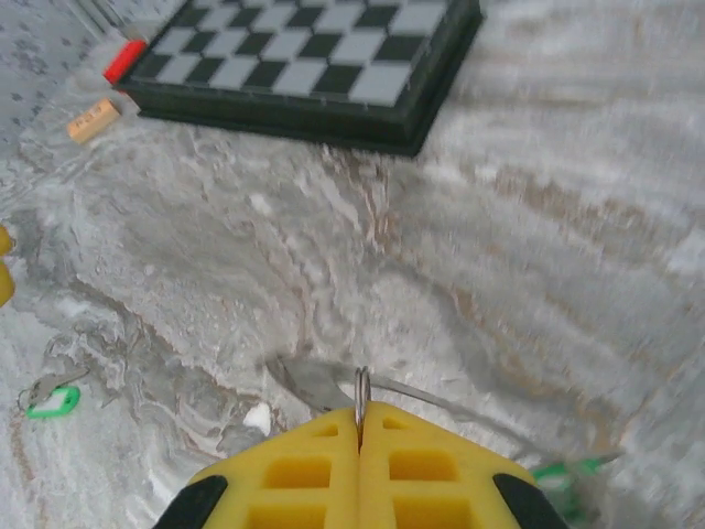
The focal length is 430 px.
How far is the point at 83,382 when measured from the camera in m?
0.339

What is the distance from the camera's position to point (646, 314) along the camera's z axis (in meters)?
0.239

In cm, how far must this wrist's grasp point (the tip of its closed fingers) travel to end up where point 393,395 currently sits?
17.5

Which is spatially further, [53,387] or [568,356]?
[53,387]

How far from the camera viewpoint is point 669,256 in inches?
9.86

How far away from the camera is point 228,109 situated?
1.335ft

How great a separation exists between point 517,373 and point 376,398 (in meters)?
0.084

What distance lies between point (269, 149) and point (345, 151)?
79 mm

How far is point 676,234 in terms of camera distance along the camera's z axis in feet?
0.837

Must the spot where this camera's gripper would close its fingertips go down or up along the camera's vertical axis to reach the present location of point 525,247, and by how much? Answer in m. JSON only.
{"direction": "up", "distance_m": 0.047}

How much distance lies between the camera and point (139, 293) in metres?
0.367

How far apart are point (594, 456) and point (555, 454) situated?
18 mm

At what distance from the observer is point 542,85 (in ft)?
1.117

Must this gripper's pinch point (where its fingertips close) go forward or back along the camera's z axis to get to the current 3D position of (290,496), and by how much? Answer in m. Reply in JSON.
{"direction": "back", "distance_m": 0.034}

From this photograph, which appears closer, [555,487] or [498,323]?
[555,487]

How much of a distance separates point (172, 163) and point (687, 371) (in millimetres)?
449

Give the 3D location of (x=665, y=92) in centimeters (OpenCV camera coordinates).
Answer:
(22.2, -12.3, 30.4)

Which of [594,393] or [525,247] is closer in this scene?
[594,393]

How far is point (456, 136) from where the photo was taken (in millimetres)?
342

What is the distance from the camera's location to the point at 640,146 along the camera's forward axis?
0.951 feet

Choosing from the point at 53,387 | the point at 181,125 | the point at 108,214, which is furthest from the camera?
the point at 181,125

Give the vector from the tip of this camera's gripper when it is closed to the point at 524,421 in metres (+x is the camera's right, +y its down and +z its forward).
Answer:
(0.092, 0.050, 0.140)

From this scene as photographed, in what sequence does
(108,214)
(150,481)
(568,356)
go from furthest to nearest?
(108,214) → (150,481) → (568,356)

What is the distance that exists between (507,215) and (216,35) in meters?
0.364

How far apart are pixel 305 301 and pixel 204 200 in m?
0.160

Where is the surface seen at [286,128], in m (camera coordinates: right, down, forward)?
(-0.061, -0.125, 0.392)

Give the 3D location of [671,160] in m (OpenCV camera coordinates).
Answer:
(0.207, -0.068, 0.278)
